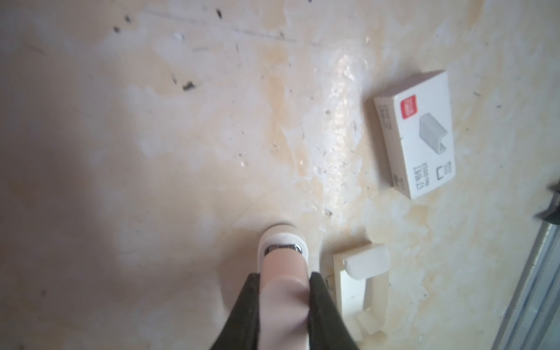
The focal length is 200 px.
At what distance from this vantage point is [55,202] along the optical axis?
0.08 m

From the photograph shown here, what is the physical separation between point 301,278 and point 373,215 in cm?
6.8

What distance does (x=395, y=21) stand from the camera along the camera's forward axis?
94mm

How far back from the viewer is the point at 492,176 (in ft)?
0.46

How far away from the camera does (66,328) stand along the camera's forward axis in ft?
0.33

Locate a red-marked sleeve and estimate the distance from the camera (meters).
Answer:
(421,133), 0.097 meters

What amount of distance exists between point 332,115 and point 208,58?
0.06 meters

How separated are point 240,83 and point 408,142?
8.4cm

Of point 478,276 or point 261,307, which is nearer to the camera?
point 261,307

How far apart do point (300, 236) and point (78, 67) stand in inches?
4.57

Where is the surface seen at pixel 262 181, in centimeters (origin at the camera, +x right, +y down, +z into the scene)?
(-1.1, 0.4, 10.2)

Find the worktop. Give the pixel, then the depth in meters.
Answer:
(152, 152), 0.086 meters

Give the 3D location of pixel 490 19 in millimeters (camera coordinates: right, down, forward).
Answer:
(110, -77, 105)

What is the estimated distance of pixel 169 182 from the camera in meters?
0.09

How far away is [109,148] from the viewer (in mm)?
82

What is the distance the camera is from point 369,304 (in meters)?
0.15

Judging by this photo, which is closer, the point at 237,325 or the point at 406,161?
the point at 237,325

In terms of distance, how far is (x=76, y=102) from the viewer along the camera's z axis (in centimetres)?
7.5

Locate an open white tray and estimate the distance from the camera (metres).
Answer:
(360, 266), 0.113 metres

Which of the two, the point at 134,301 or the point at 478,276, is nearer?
the point at 134,301
